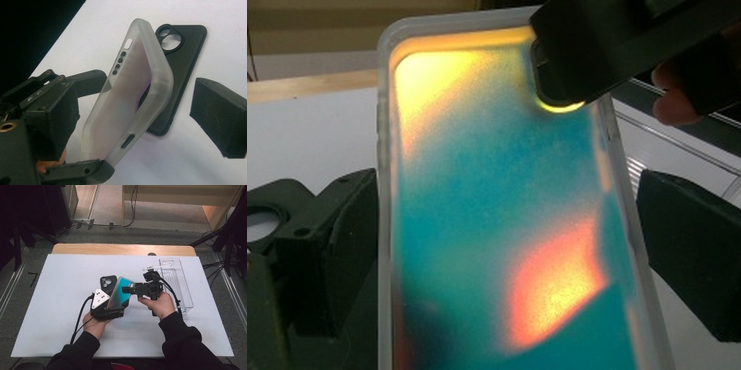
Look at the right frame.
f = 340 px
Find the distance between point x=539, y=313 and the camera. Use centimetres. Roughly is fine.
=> 8 centimetres
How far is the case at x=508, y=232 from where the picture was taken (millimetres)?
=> 86 millimetres
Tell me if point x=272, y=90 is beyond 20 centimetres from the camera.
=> yes
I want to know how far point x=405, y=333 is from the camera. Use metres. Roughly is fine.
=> 0.08 metres
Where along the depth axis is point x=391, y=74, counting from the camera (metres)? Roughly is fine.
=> 0.10 metres
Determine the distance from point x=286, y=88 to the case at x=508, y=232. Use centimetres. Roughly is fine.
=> 41 centimetres
